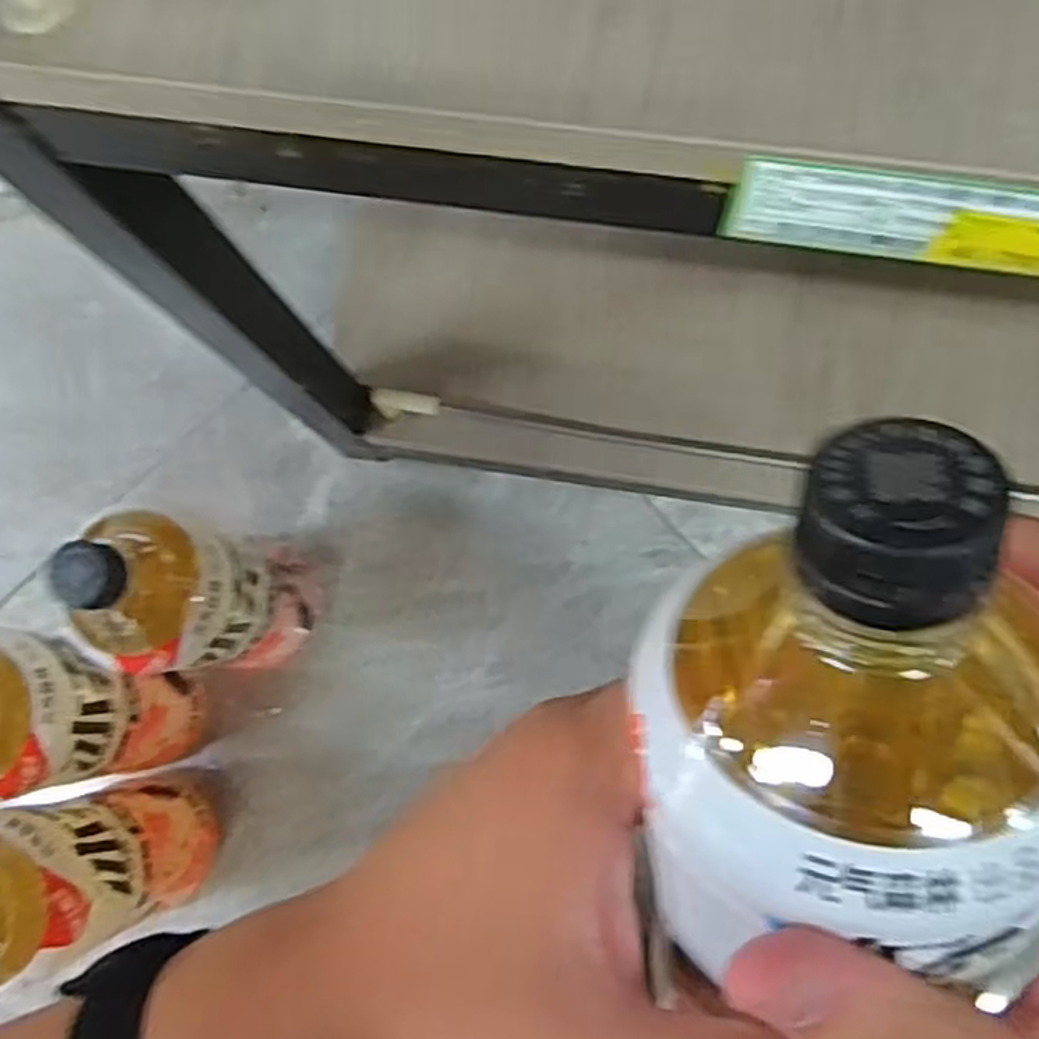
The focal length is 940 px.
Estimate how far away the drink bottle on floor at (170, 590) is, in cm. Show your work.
Edges: (46, 565), (315, 628)
True size ~ 15.0 cm
Apparent size = sqrt((315 - 46)**2 + (628 - 565)**2) = 276 px
Depth = focal length * true size / apparent size = 940 * 15.0 / 276 = 51.1 cm
